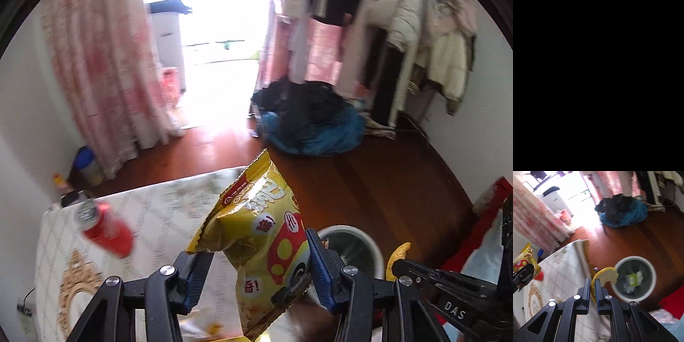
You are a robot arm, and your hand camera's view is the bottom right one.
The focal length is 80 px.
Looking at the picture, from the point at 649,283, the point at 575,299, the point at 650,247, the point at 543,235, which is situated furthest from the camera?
the point at 543,235

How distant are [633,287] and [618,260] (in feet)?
0.986

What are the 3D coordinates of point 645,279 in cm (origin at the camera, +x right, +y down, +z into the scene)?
(30.3, 14.4, 43.9)

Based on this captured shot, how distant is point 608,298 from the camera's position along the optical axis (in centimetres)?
7.1

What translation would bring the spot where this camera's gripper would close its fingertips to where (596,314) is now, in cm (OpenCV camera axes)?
(0.3, 18.2, 13.2)

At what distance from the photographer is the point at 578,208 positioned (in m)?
1.632

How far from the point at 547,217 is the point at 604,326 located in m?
1.152

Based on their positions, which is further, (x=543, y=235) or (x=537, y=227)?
(x=543, y=235)

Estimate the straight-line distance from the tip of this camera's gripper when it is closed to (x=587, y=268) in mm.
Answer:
274

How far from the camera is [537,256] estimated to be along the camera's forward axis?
42.90 inches

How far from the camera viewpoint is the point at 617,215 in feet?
2.373

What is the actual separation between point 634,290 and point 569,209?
1.697 meters

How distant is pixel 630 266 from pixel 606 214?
59.8 cm

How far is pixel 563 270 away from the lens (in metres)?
0.339

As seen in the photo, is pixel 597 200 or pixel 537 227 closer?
pixel 537 227

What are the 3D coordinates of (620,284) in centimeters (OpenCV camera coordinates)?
(15.5, 18.9, 52.4)

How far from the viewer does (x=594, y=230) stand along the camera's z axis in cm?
104.2

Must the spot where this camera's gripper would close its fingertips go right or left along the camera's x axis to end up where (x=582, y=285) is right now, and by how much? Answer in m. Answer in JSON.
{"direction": "left", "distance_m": 0.052}

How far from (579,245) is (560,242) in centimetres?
90.5

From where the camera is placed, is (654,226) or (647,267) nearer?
(647,267)

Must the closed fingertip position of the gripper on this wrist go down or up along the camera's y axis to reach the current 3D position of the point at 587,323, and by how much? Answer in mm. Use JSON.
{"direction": "down", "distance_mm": 185}

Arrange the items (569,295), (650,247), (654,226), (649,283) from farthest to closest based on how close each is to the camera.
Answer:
1. (654,226)
2. (650,247)
3. (649,283)
4. (569,295)

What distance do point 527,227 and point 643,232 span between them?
1337 millimetres

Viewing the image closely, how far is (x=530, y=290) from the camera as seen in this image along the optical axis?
361mm

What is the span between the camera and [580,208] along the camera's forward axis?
156.4 centimetres

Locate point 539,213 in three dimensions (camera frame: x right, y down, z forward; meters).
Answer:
(-0.687, -0.537, 0.677)

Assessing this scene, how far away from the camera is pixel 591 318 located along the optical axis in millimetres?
222
